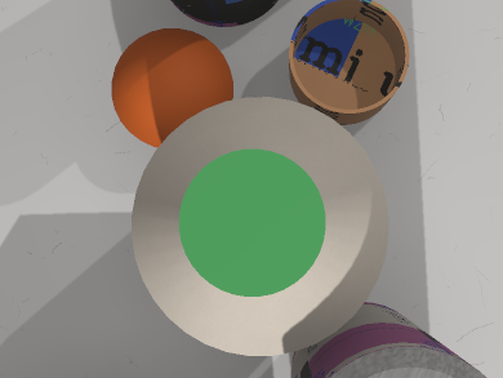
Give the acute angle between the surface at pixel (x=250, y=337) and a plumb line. 33 deg
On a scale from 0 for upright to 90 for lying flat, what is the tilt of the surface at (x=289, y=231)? 90 deg
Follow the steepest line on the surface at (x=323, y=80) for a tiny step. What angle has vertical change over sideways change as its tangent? 0 deg
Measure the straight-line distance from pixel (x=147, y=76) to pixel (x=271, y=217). 131 mm
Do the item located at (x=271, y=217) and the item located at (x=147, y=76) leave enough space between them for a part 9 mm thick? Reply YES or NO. NO
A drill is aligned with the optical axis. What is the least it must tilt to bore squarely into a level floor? 4 deg
